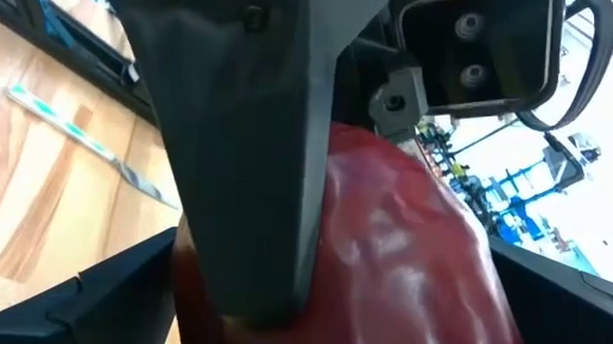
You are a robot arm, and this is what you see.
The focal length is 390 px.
The point at (434, 234) and the point at (87, 84): which one is nearer to the camera?
point at (434, 234)
Along the viewing direction, how far away is the point at (370, 268) (cm)? Digits only.
5.9
What's the camera depth reading for the point at (82, 236) (cm)? Digits only.
36.3
distance from camera to the point at (143, 274) (cm)? Digits only.
7.8
Between the point at (20, 295) and the point at (594, 288), which is further from where the shot was taken?
point at (20, 295)
need distance the point at (20, 295) to the point at (82, 236)
In cm, please. Digits only.
8.1
How far is the point at (434, 234) located from the point at (370, 268) (cm)? Digits only.
1.4
